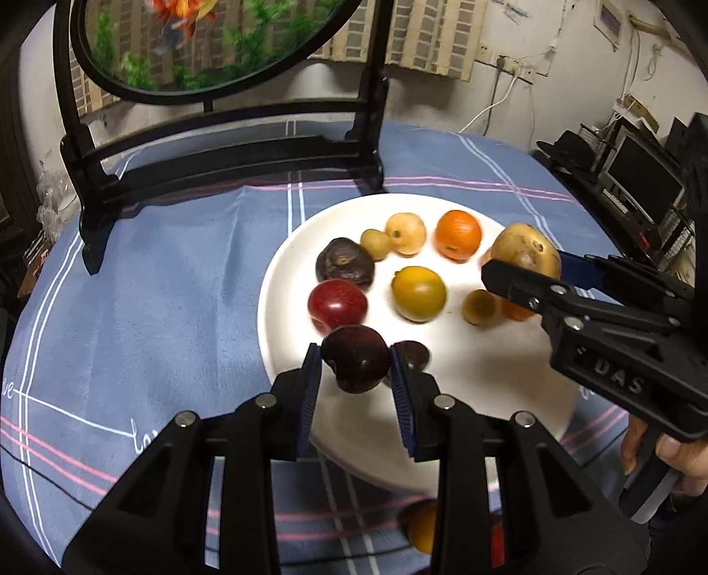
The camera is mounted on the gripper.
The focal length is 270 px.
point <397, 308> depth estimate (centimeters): 19.0
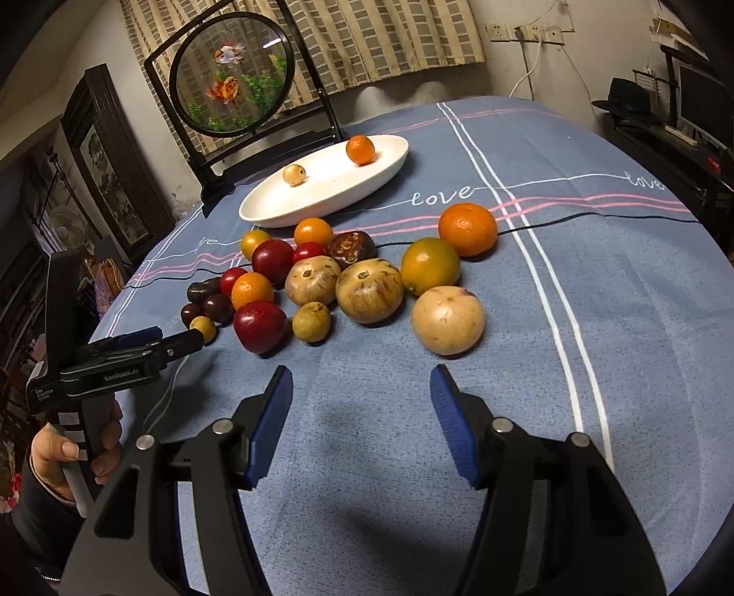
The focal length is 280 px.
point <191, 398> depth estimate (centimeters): 19.1
